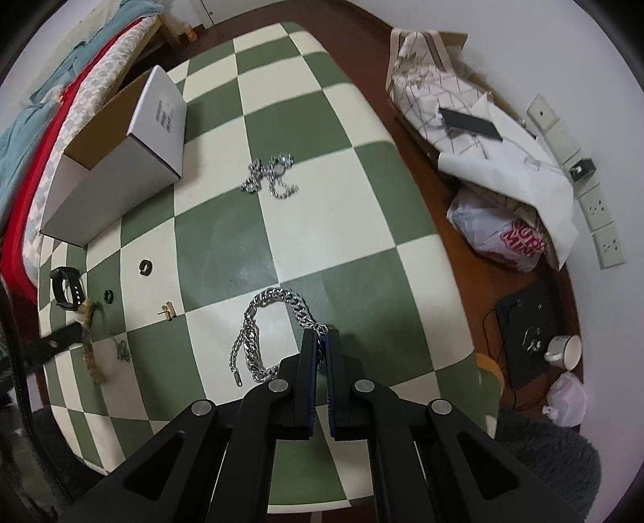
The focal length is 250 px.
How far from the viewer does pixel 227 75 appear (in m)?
0.206

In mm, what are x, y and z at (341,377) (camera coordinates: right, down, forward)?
(7, 35, 78)

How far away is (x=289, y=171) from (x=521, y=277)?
66.5 centimetres

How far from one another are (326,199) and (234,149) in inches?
3.73

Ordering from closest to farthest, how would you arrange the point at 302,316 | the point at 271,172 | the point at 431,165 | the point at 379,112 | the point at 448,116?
the point at 302,316, the point at 271,172, the point at 448,116, the point at 431,165, the point at 379,112

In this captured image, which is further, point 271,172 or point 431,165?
point 431,165

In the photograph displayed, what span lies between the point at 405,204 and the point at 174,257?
0.172 m

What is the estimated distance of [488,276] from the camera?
530mm

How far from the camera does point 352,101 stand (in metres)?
0.172

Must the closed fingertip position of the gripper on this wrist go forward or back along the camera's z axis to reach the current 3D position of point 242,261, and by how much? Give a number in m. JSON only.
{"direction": "forward", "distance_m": 0.029}

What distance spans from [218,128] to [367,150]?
0.138 m

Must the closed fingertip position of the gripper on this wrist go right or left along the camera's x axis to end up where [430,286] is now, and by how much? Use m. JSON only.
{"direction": "right", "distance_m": 0.065}

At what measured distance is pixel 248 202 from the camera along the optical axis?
16.6cm

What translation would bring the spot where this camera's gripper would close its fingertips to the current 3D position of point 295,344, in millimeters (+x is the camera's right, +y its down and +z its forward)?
(-16, 6, 15)

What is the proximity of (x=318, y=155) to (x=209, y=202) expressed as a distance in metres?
0.089

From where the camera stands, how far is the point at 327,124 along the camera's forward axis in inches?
6.71

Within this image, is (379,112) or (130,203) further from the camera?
(379,112)

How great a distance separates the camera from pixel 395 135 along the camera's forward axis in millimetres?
645

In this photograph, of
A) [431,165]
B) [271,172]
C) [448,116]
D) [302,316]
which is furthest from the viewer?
[431,165]

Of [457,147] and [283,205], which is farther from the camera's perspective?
[457,147]

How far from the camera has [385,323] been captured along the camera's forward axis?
140 millimetres

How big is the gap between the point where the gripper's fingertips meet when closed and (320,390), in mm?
33

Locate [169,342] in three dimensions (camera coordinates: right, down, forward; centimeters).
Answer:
(-11.4, 5.2, 15.6)

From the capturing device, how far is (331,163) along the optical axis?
163mm

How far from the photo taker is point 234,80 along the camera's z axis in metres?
0.201

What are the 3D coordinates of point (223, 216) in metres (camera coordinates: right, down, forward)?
(-0.070, -0.041, 0.167)

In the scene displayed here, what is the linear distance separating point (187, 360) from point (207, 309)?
0.139 ft
